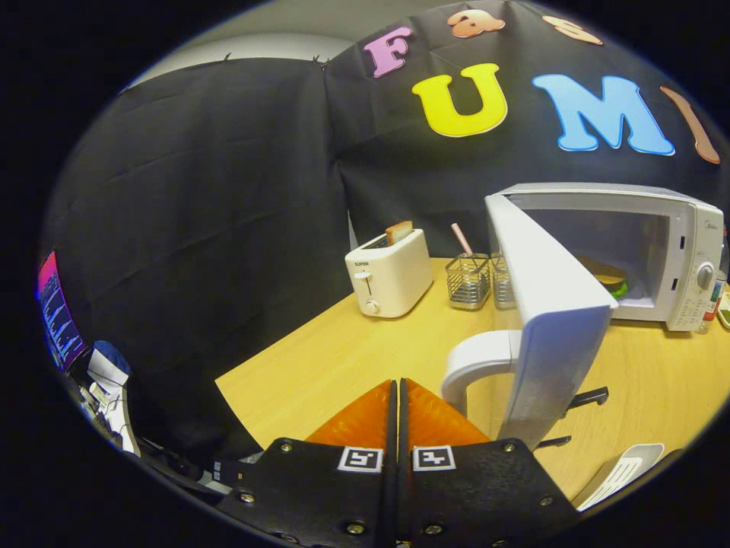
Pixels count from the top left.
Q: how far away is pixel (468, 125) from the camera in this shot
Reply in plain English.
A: Depth: 56.3 cm.
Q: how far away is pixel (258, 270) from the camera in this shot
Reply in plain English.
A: Depth: 80.9 cm.
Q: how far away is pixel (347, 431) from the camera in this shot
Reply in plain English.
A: Depth: 8.3 cm.
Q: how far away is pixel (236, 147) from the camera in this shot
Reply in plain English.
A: Depth: 66.8 cm.
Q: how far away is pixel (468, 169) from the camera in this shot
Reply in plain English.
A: Depth: 63.0 cm.
